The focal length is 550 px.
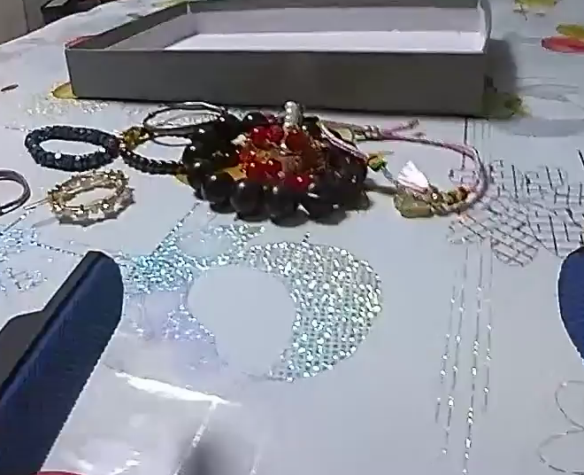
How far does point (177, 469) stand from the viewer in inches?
4.94

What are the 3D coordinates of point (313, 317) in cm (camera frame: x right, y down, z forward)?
(0.6, 2.5, 17.0)

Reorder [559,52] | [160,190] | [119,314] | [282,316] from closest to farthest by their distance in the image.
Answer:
1. [119,314]
2. [282,316]
3. [160,190]
4. [559,52]

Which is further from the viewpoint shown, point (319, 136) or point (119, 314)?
point (319, 136)

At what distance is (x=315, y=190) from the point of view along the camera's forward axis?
8.47 inches

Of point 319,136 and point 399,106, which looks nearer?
point 319,136

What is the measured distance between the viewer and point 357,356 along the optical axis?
154mm

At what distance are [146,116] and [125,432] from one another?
0.238m

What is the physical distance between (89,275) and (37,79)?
0.408 metres

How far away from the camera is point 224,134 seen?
0.864 ft

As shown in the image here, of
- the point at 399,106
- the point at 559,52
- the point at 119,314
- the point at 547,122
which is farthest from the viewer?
the point at 559,52

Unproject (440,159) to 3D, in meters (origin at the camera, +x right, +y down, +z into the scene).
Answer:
(0.071, -0.036, 0.252)

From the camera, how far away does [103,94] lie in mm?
366

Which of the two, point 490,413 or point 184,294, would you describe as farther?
point 184,294

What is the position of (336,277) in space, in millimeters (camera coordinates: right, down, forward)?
(15, 14, 186)

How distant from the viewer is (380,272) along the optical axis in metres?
0.185

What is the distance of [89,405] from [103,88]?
0.278m

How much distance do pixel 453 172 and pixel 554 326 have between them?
106mm

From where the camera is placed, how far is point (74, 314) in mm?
97

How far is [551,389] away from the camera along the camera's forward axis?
131mm

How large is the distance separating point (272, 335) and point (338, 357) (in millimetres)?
22

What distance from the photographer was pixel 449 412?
132 millimetres

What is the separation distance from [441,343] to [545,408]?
0.037 meters
